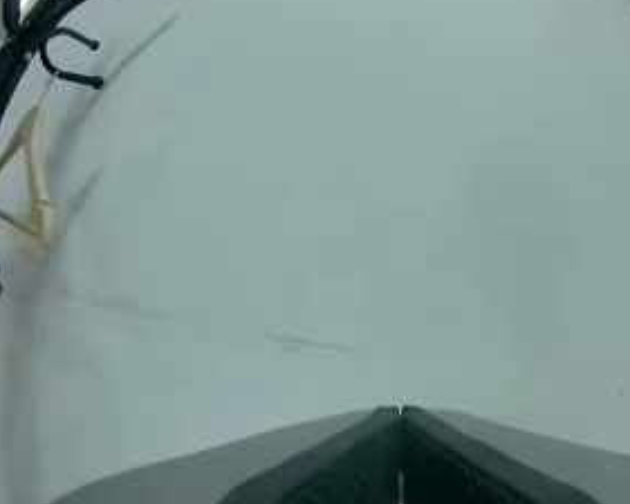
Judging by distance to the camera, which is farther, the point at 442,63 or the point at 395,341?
the point at 442,63

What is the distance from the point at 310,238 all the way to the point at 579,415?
1.805 ft

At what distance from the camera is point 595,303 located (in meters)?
0.467

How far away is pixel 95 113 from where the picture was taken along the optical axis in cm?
61.7

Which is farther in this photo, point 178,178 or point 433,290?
point 178,178

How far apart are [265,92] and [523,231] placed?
52.1 centimetres

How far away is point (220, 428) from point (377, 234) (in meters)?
0.385

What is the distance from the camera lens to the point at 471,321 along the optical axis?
48.6 centimetres

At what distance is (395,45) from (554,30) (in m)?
0.416

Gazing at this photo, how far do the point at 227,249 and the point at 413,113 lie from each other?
0.394m

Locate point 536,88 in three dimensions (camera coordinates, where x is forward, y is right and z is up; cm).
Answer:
(54.9, 43.9, 34.0)

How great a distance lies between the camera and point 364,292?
510 millimetres

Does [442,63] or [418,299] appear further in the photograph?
[442,63]

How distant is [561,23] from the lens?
578 mm

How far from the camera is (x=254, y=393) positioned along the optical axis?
499mm

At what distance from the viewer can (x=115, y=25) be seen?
66.0cm

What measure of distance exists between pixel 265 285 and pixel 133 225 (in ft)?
0.832

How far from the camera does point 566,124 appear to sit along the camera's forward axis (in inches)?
20.88

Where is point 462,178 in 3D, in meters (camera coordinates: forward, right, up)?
(0.529, 0.248, 0.127)

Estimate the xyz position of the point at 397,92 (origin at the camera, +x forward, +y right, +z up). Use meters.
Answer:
(0.567, 0.142, 0.292)

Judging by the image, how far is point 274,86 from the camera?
0.589 metres
